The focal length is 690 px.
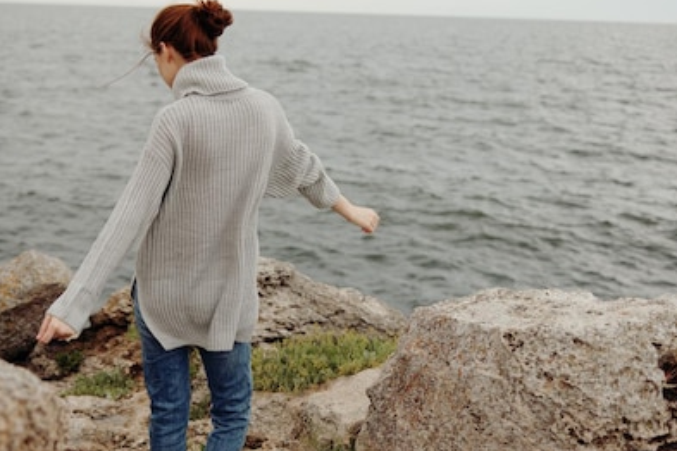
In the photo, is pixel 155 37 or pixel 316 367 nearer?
pixel 155 37

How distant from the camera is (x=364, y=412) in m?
5.69

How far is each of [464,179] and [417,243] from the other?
8215mm

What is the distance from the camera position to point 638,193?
27481mm

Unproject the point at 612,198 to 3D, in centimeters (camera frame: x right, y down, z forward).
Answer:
(1006, -100, 2639)

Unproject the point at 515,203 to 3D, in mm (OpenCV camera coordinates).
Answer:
(6234, -774, 24964)

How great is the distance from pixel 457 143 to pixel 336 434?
101 ft

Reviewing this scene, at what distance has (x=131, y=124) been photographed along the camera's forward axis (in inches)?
1472

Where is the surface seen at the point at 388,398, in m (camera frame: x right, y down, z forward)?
(0.33, 1.16, 4.67)

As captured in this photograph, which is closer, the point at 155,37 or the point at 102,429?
the point at 155,37

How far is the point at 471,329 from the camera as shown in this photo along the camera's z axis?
4.34 metres

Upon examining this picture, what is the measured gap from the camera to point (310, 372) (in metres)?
7.03

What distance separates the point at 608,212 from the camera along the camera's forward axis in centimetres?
2455

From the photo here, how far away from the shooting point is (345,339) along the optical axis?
308 inches

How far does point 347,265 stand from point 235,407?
1423 centimetres

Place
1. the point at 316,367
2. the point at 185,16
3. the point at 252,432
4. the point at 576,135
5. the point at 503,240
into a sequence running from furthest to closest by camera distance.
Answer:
the point at 576,135, the point at 503,240, the point at 316,367, the point at 252,432, the point at 185,16

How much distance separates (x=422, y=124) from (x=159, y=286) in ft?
121

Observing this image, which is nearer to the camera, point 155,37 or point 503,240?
point 155,37

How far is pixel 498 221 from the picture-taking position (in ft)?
75.2

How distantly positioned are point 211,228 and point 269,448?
9.08 ft

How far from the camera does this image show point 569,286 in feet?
59.6

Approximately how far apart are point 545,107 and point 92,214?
36.8m

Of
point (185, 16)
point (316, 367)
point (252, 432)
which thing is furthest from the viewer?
point (316, 367)
